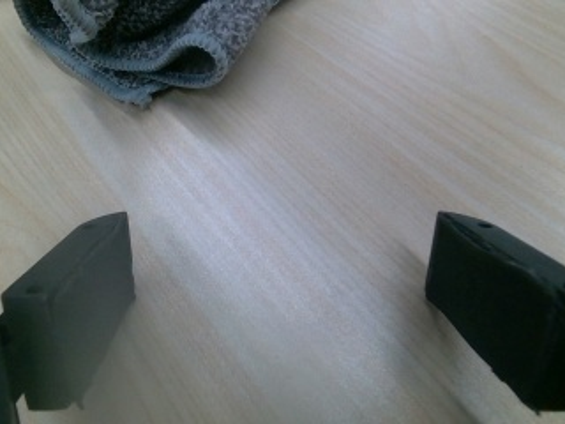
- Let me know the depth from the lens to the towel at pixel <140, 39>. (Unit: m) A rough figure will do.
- 0.13 m.
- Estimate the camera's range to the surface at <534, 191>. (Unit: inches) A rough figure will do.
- 5 in.
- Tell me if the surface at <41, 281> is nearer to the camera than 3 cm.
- No.
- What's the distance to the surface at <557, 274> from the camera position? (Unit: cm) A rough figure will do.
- 7 cm.
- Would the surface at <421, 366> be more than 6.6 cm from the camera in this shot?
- Yes.
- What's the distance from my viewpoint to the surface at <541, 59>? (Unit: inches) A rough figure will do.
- 6 in.
